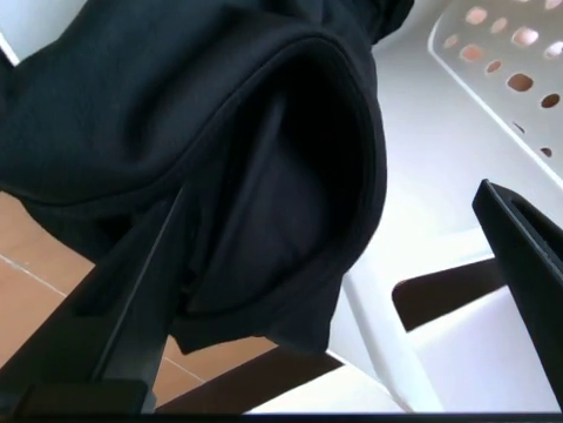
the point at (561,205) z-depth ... 24 centimetres
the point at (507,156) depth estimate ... 29 centimetres
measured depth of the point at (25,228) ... 52 centimetres
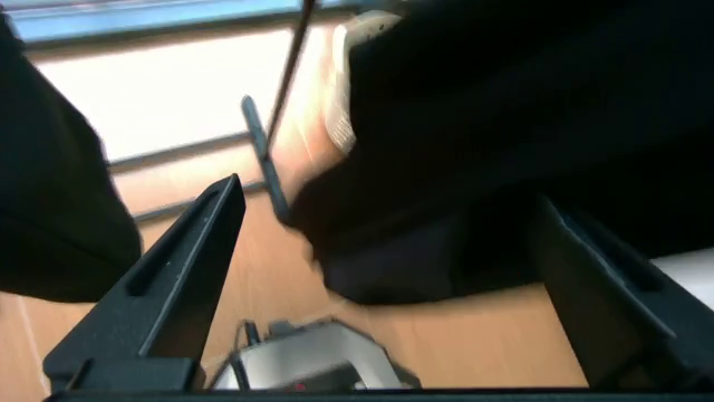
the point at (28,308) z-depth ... 84 centimetres
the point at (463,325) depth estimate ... 119 centimetres
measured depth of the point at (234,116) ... 98 centimetres
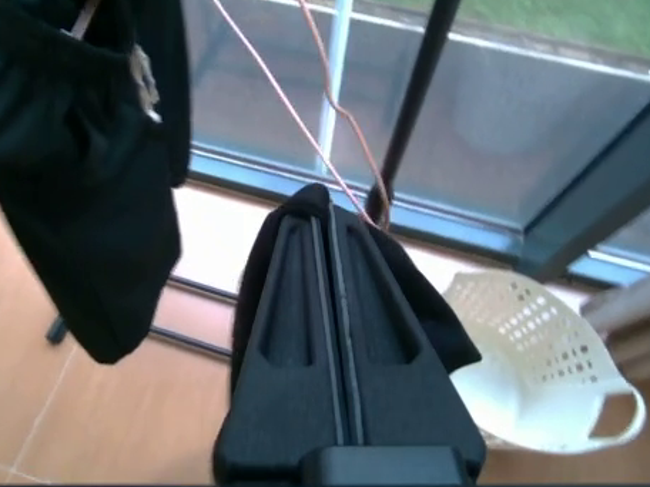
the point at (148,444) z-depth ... 106 centimetres
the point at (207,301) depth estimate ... 120 centimetres
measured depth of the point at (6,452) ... 103 centimetres
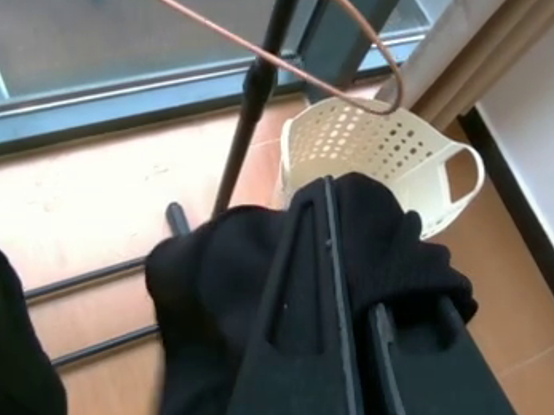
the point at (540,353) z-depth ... 128 centimetres
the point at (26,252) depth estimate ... 106 centimetres
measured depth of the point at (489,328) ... 126 centimetres
